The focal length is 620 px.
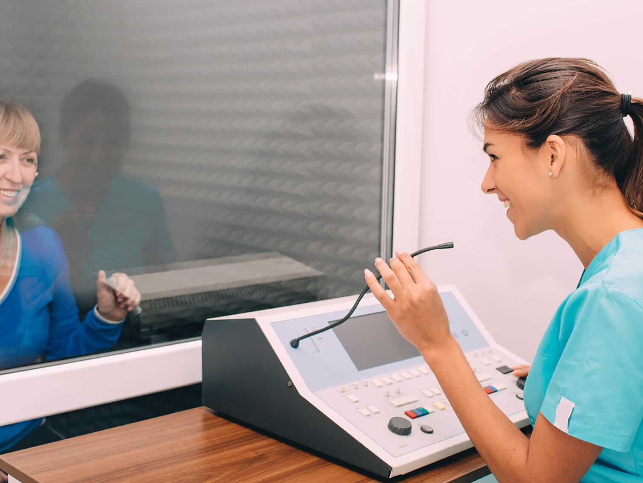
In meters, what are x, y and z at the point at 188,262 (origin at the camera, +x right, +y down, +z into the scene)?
(-0.31, 0.05, 1.44)

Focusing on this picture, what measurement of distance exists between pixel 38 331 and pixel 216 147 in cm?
56

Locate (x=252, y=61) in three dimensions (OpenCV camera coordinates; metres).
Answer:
(-0.17, -0.43, 1.50)

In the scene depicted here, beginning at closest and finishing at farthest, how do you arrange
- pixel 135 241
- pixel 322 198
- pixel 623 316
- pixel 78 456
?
pixel 623 316 < pixel 78 456 < pixel 135 241 < pixel 322 198

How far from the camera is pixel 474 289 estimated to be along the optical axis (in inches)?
69.9

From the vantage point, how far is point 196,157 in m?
1.42

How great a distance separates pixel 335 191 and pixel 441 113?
15.6 inches

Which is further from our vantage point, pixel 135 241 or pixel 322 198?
pixel 322 198

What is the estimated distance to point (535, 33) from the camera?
158 centimetres

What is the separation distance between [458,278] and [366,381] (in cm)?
76

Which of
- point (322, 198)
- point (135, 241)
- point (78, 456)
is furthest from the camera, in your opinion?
point (322, 198)

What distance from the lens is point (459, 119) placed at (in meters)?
1.76

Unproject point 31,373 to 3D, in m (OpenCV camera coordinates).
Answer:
(-0.55, 0.25, 1.18)

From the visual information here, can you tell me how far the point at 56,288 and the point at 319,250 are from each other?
0.70 metres

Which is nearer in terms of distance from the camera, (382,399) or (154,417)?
(382,399)

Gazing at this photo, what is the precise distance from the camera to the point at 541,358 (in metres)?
0.99

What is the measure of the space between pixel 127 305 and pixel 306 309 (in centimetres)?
41

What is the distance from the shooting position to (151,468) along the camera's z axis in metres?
1.00

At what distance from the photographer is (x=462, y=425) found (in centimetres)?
101

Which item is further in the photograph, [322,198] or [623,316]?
[322,198]

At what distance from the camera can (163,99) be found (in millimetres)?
1342

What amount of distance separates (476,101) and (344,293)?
0.65 m

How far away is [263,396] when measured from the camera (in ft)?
3.66
